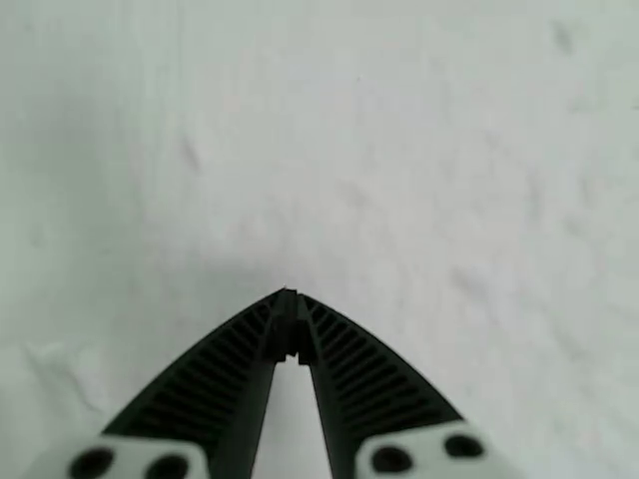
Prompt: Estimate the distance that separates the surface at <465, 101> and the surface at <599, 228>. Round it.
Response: Roughly 0.06 m.

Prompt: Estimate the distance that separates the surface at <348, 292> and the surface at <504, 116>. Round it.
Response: Roughly 0.08 m.

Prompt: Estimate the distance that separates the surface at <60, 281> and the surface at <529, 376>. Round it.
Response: Roughly 0.16 m.

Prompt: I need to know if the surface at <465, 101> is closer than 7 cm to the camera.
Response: No

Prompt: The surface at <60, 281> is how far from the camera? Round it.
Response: That's 0.17 m.

